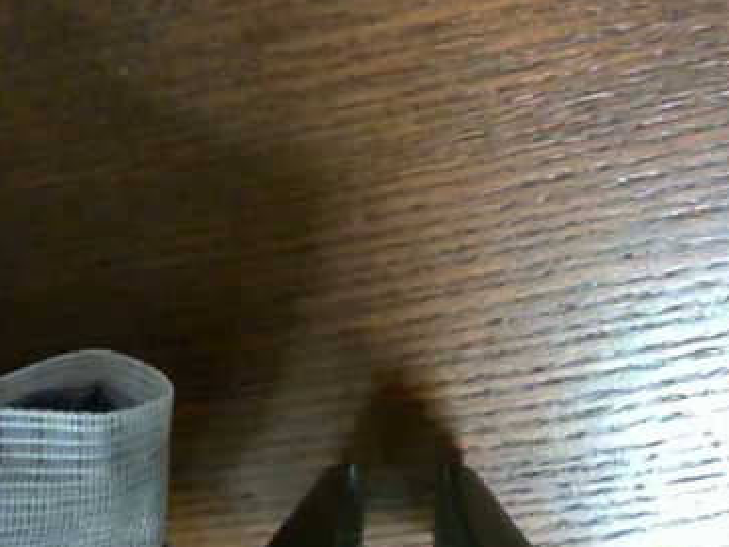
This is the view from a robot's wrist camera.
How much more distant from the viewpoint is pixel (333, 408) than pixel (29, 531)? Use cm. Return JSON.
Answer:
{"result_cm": 2.4}
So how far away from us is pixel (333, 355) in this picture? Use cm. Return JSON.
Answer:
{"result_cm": 9.1}
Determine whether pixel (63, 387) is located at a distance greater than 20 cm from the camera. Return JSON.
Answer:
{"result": false}
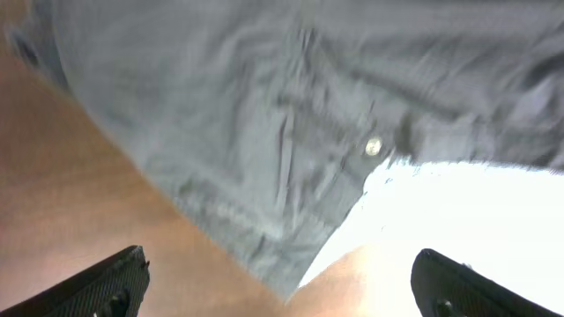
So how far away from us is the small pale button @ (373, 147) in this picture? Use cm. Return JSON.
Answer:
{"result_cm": 33.1}
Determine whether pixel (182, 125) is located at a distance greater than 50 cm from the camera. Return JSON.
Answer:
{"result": false}
